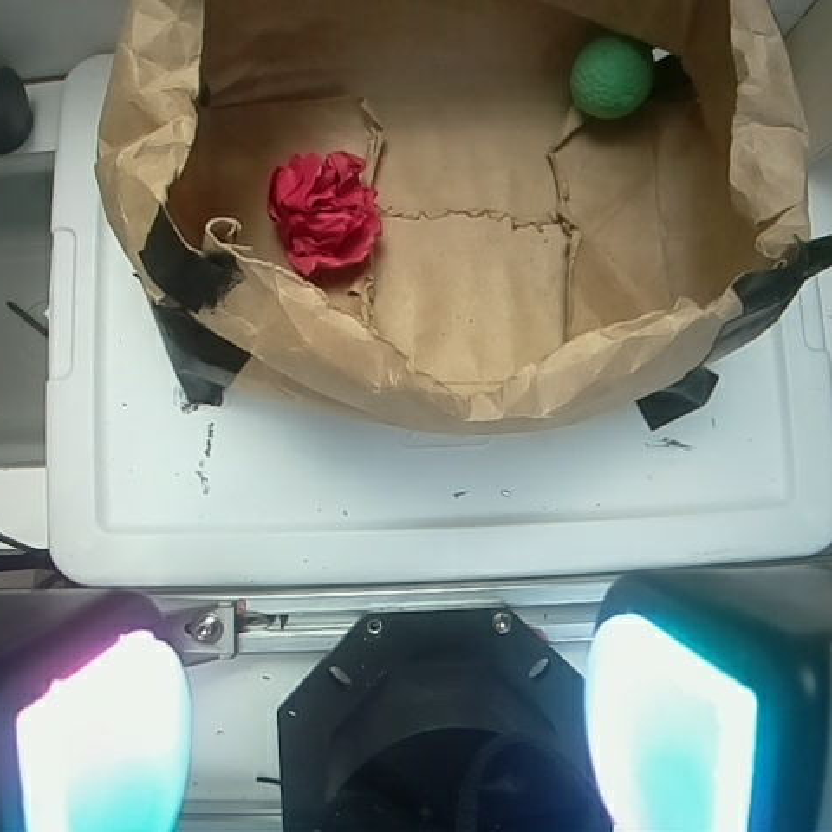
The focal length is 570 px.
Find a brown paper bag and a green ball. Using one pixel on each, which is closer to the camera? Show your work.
Brown paper bag: pixel (548, 281), depth: about 29.7 cm
Green ball: pixel (612, 68), depth: about 26.2 cm
Comparison: 26.2 < 29.7
Answer: green ball
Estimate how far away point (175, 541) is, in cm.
29.2
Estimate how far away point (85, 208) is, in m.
0.309
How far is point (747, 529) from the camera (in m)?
0.286
